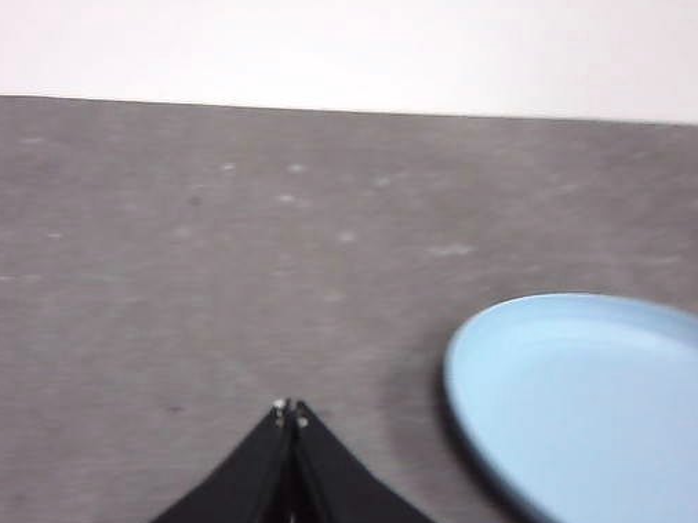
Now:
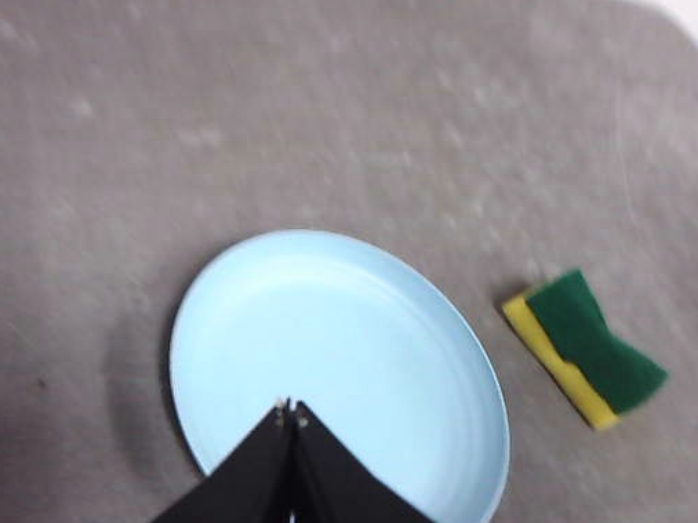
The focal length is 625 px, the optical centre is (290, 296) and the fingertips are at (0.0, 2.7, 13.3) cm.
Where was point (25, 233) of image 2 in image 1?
[304, 312]
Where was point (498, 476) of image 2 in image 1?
out of view
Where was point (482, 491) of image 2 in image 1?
out of view
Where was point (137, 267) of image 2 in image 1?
[403, 335]
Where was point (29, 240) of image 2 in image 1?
[308, 316]
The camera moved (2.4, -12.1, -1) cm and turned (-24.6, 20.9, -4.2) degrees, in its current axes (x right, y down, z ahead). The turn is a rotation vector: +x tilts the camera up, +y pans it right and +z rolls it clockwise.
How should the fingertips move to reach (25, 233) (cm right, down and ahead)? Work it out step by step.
In image 1: (304, 312)
Lens distortion: small
Corrected for the turn = (304, 312) rotated by (24.6, -20.9, 4.2) degrees = (64, 9)
Shift in y = 9 - 233 = -224 px
Pixels from centre = 9 - 296 = -287 px
Depth = (focal length · move down - pixels from centre · move ahead) / shift = (625 · (-12.1) - (-287) · (-1)) / (-224) = (-7562.5 - 287) / (-224) = -7849.5 / (-224) = 35.0 cm
Right of the camera = (x - centre x) · depth / focal length = (25 - 290) · 35.0 / 625 = -14.8 cm
Down from the camera = (y - centre y) · depth / focal length = (233 - 296) · 35.0 / 625 = -3.5 cm
From the fingertips = (right, down, depth) - fingertips = (-14.8, -3.5, 35.0) - (0.0, 2.7, 13.3) = (-14.8, -6.2, 21.7) cm
Between the fingers? no
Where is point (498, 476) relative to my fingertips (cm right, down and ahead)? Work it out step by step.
In image 1: out of view, so can't triangulate
Depth ≈ 35.6 cm
Right of the camera = (x - centre x) · depth / focal length = (498 - 290) · 35.6 / 625 = 11.8 cm
Down from the camera = (y - centre y) · depth / focal length = (476 - 296) · 35.6 / 625 = 10.3 cm
From the fingertips = (right, down, depth) - fingertips = (11.8, 10.3, 35.6) - (0.0, 2.7, 13.3) = (11.8, 7.6, 22.3) cm
Between the fingers? no
